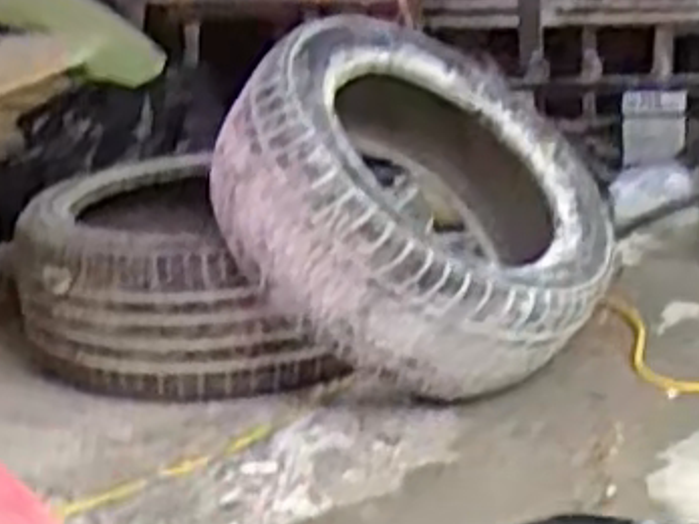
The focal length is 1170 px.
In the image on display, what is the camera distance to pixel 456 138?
188.3cm

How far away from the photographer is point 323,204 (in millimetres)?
1523

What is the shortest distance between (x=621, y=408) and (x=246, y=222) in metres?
0.599

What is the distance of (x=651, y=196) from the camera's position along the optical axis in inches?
95.73

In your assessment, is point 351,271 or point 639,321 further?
point 639,321

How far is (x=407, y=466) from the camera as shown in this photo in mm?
1541

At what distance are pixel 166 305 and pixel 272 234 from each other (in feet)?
0.728

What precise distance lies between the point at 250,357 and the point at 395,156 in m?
0.471

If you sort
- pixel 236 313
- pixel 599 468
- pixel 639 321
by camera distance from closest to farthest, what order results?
1. pixel 599 468
2. pixel 236 313
3. pixel 639 321

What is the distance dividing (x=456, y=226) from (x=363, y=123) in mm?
233

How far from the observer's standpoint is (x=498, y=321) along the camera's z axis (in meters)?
1.521

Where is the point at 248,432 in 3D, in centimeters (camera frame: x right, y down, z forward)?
(-14.1, 24.1, 168.6)

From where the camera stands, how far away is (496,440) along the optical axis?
5.165 feet

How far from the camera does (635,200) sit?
2.434 m

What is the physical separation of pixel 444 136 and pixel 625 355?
45.2cm

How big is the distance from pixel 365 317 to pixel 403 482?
217 millimetres

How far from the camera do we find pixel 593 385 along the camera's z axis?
1739 mm

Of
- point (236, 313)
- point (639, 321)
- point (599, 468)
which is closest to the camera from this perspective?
point (599, 468)

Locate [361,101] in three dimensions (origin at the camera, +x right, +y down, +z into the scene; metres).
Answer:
(0.021, -0.258, 1.879)

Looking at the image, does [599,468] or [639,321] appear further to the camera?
[639,321]

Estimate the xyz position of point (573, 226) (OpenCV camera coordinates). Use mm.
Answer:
(353, -55, 1826)

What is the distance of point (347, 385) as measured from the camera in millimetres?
1744

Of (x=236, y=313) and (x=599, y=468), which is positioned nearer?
(x=599, y=468)
